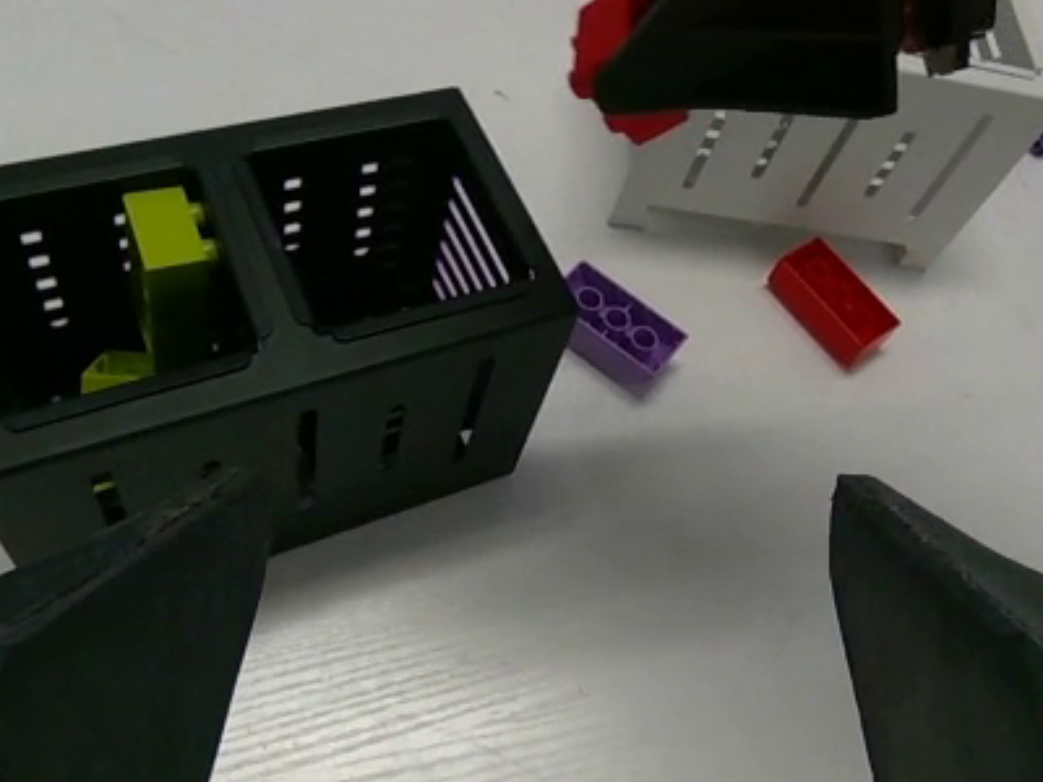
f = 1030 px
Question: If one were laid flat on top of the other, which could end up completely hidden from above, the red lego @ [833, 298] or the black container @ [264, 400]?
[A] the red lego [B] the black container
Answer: A

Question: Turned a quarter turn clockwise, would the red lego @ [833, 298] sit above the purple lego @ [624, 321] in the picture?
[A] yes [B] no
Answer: B

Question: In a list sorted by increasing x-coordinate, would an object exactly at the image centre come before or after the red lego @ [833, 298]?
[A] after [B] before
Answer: B

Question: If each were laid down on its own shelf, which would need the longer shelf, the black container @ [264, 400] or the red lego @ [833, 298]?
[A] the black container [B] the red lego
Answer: A

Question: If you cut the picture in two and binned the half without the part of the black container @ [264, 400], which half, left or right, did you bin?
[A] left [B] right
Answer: B

